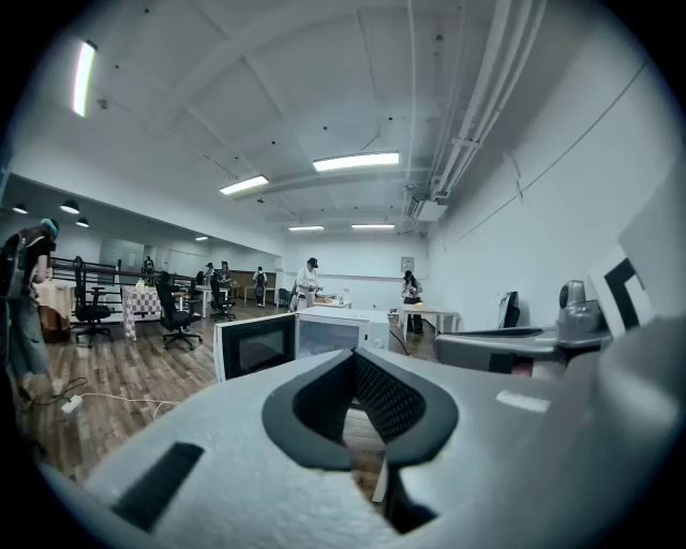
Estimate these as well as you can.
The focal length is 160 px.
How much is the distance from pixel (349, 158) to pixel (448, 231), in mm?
2987 mm

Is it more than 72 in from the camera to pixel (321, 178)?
yep

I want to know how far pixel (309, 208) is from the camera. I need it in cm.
510.8 cm

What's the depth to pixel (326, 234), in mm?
6302 mm

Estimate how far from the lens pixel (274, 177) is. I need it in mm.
3611 mm

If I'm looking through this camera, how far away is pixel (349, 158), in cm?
202.3 cm

